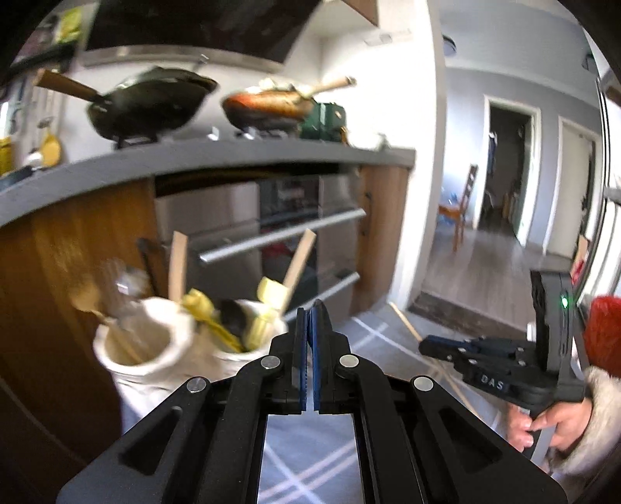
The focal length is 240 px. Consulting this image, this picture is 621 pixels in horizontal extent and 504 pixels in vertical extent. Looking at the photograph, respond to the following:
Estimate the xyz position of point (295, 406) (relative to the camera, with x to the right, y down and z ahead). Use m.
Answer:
(-0.005, 0.048, 0.066)

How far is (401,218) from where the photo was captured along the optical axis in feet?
3.527

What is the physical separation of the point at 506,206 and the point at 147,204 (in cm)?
560.0

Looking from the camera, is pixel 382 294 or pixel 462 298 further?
pixel 462 298

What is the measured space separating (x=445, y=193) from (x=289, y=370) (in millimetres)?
3754

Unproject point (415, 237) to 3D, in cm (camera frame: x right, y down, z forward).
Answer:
(51.1, -9.0, 108.2)

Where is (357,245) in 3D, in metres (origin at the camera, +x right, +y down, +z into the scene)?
(0.162, -0.036, 0.815)

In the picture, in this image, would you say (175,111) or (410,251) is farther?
(410,251)

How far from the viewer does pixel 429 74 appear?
2.448ft

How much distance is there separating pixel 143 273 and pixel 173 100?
0.453 m

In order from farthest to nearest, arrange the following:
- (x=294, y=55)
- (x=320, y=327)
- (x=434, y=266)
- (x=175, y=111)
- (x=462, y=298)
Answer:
(x=434, y=266) → (x=462, y=298) → (x=294, y=55) → (x=175, y=111) → (x=320, y=327)

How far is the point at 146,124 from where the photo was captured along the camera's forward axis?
1.269 ft

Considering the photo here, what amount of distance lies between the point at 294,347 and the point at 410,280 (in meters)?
1.200

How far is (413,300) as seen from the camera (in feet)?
4.325

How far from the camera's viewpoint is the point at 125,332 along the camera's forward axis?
0.147 m

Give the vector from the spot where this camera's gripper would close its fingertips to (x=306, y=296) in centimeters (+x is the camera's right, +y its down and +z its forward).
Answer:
(-1.2, 8.1, 55.0)

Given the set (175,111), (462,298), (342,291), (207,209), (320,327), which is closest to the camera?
(320,327)

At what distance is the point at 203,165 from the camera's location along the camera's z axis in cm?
32.5

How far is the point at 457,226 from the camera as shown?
6.513ft

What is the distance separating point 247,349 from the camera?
22.6cm

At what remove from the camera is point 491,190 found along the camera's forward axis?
3.810m

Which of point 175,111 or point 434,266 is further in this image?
point 434,266

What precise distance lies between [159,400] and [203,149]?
1.092 ft

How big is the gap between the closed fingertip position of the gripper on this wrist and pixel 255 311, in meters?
0.119

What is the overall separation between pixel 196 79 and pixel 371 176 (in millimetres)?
607

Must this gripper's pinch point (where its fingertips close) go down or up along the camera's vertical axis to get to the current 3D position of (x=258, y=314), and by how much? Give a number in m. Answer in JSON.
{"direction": "down", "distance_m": 0.023}

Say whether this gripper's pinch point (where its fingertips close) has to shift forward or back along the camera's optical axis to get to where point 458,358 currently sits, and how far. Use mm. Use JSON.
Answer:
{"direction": "forward", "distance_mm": 40}
